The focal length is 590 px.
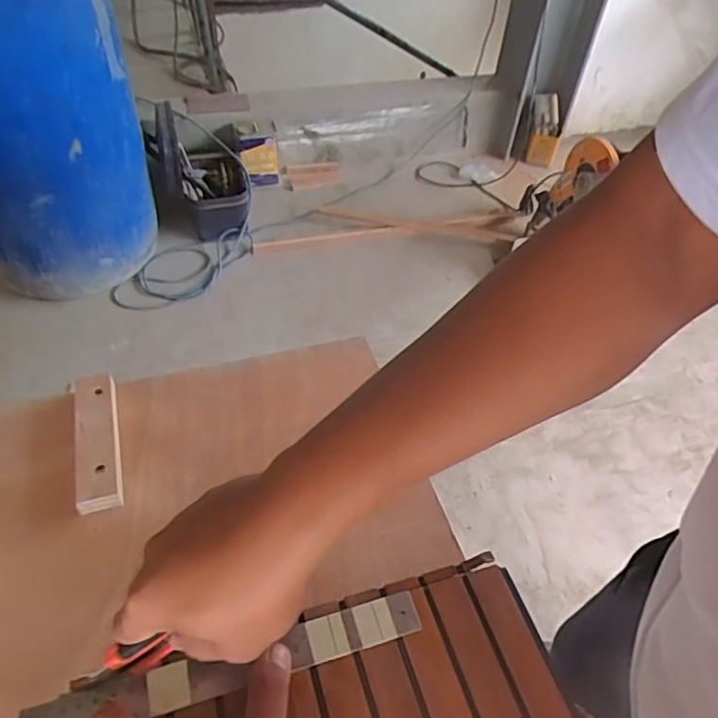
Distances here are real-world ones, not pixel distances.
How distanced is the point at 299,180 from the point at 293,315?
780mm

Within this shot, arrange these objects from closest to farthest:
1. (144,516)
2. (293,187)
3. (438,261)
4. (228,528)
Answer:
(228,528) < (144,516) < (438,261) < (293,187)

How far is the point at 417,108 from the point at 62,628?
2.55 m

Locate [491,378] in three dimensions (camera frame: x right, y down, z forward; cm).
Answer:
(6.7, 1.0, 30.2)

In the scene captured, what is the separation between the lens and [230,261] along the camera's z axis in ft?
6.97

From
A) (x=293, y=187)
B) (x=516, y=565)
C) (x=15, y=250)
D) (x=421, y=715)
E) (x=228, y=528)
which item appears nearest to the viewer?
(x=228, y=528)

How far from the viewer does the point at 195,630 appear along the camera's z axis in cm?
29.1

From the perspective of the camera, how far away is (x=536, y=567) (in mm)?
1426

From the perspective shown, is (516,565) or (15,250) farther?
(15,250)

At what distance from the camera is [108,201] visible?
6.101ft

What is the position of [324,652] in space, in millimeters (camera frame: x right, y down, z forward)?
(-23, 194, 393)

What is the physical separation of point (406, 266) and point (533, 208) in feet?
1.94

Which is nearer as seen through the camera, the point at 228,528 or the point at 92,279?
the point at 228,528

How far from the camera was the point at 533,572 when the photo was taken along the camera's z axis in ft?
4.64

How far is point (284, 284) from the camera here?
203.7 centimetres

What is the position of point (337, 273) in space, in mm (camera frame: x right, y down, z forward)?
(-78, -305, 2111)

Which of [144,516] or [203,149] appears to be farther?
[203,149]

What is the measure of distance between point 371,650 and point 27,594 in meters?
0.27

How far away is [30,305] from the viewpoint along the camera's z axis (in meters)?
1.82

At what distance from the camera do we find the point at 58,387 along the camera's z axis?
1.70 metres

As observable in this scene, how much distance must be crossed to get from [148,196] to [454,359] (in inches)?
75.55

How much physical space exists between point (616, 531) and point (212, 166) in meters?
1.86

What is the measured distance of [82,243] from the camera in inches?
71.92
